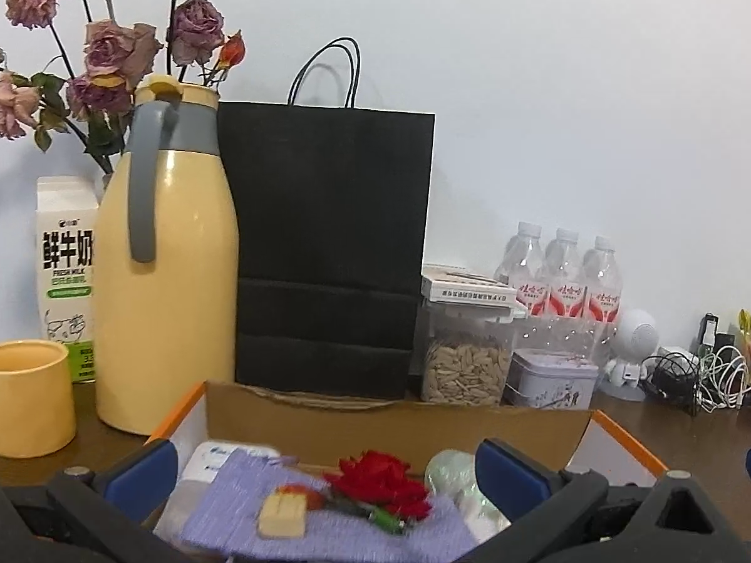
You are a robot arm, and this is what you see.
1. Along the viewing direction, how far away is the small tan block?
roughly 21.4cm
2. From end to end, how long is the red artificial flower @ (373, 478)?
roughly 4.9cm
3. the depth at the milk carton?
roughly 43.6cm
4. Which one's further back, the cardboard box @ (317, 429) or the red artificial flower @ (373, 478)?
the cardboard box
